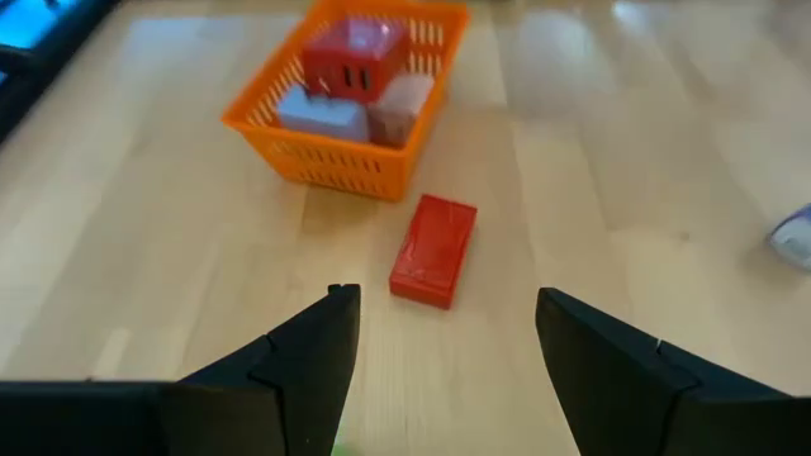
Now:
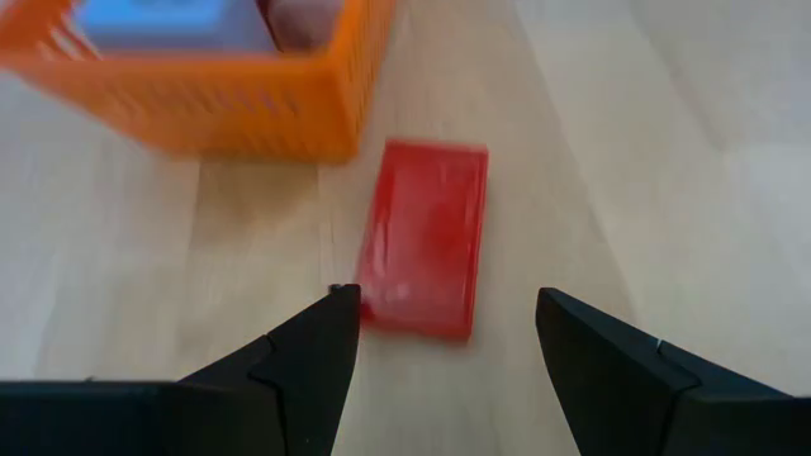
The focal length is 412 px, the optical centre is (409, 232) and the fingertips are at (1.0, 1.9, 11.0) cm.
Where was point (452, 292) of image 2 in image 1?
[445, 279]
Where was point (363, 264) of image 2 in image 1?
[399, 256]
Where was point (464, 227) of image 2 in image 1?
[457, 247]
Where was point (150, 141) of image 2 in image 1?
[285, 172]
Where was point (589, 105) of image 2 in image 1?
[543, 190]
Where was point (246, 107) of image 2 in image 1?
[348, 165]
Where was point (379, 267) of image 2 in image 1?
[408, 260]
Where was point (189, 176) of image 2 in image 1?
[301, 194]
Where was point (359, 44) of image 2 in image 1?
[419, 144]
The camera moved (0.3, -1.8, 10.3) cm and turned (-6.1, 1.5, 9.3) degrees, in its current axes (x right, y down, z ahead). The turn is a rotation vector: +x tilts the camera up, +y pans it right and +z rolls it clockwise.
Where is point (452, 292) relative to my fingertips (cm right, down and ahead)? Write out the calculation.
In image 1: (445, 279)
Lens distortion: small
Without the rotation = (445, 279) rotated by (6.1, -1.5, -9.3) degrees = (438, 230)
Parallax in y = 230 - 292 = -62 px
Pixels from centre = 230 - 232 = -2 px
Depth = (focal length × move down - pixels from centre × move ahead) / parallax = (412 × (-1.8) - (-2) × 10.3) / (-62) = (-741.6 - (-20.6)) / (-62) = -721 / (-62) = 11.6 cm
Right of the camera = (x - centre x) × depth / focal length = (452 - 409) × 11.6 / 412 = 1.2 cm
Down from the camera = (y - centre y) × depth / focal length = (292 - 232) × 11.6 / 412 = 1.7 cm
From the fingertips = (right, down, depth) - fingertips = (1.2, 1.7, 11.6) - (1.0, 1.9, 11.0) = (0.2, -0.2, 0.6) cm
Between the fingers? maybe
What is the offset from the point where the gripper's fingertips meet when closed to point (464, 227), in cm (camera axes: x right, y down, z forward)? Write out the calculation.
In image 1: (457, 247)
Lens distortion: small
Without the rotation = (457, 247) rotated by (6.1, -1.5, -9.3) degrees = (444, 196)
Parallax in y = 196 - 227 = -31 px
Pixels from centre = 196 - 232 = -36 px
Depth = (focal length × move down - pixels from centre × move ahead) / parallax = (412 × (-1.8) - (-36) × 10.3) / (-31) = (-741.6 - (-370.8)) / (-31) = -370.8 / (-31) = 12.0 cm
Right of the camera = (x - centre x) × depth / focal length = (464 - 409) × 12.0 / 412 = 1.6 cm
Down from the camera = (y - centre y) × depth / focal length = (227 - 232) × 12.0 / 412 = -0.1 cm
From the fingertips = (right, down, depth) - fingertips = (1.6, -0.1, 12.0) - (1.0, 1.9, 11.0) = (0.6, -2.0, 1.0) cm
Between the fingers? no
